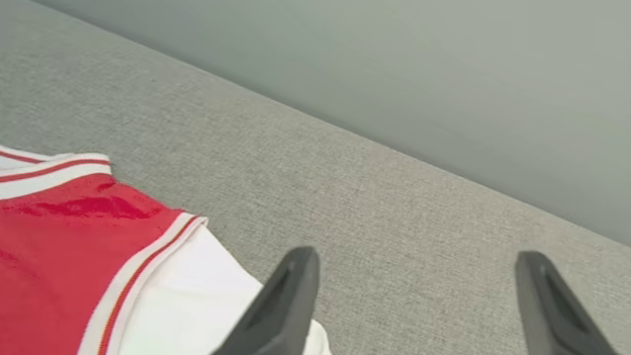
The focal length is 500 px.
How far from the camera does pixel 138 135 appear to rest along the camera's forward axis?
344mm

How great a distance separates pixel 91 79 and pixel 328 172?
174mm

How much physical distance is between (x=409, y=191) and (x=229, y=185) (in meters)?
0.12

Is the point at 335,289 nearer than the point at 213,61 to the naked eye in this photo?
Yes

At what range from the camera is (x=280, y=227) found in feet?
1.02

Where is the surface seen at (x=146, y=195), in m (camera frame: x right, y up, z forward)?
(-0.096, -0.011, 0.305)

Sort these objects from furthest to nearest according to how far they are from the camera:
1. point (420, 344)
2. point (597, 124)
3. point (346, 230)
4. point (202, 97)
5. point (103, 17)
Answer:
point (103, 17)
point (597, 124)
point (202, 97)
point (346, 230)
point (420, 344)

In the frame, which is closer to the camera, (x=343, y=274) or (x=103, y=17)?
(x=343, y=274)

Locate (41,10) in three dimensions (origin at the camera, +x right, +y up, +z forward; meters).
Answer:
(-0.213, 0.130, 0.437)

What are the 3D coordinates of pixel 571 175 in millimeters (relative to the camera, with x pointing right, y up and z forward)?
(287, 3, 523)

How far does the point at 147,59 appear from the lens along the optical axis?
0.42m

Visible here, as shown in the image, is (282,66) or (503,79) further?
(282,66)

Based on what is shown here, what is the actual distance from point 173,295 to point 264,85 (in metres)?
0.42

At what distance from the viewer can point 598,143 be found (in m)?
0.48

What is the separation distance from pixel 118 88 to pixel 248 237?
154 mm

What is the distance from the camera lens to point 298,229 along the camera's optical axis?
0.31 meters

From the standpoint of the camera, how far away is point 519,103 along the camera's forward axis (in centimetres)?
49.6

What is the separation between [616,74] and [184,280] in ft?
1.34

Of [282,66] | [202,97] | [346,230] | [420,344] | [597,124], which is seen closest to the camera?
[420,344]

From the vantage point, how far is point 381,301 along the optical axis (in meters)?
0.29

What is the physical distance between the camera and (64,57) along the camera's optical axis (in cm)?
38.9

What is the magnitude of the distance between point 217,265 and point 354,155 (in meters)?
0.14

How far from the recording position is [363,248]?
1.020 feet
